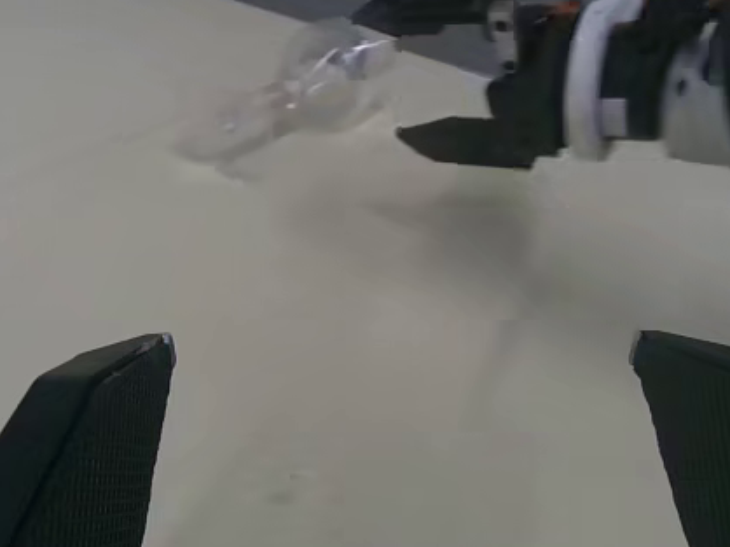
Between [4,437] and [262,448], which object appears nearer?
[4,437]

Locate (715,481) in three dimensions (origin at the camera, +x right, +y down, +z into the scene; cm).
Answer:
(4.2, 2.5, 8.1)

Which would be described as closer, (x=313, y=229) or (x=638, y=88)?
(x=638, y=88)

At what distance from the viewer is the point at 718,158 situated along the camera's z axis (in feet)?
0.881

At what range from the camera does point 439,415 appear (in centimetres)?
28.1

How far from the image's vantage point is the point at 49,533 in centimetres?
6.1

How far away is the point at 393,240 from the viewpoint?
383mm

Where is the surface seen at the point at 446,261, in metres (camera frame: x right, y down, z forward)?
(0.044, -0.006, 0.374)

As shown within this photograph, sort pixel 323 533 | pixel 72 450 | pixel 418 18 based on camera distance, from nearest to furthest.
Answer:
pixel 72 450, pixel 323 533, pixel 418 18

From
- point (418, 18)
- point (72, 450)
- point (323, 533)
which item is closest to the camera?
point (72, 450)

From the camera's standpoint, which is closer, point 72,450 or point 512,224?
point 72,450

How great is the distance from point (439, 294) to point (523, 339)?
48 millimetres

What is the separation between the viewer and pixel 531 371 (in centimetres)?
31.3

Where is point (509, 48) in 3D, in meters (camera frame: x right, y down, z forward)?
(0.062, -0.097, 0.299)

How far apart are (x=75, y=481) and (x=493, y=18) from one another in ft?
0.910

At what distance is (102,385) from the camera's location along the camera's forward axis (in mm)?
75

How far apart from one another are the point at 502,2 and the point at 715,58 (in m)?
0.089

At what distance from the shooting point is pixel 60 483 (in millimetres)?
63

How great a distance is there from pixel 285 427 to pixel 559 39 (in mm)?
193

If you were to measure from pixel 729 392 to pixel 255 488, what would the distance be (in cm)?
18.6

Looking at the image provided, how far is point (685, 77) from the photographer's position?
0.863 feet

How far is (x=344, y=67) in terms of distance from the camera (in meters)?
0.360

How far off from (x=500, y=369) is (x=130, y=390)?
246 mm
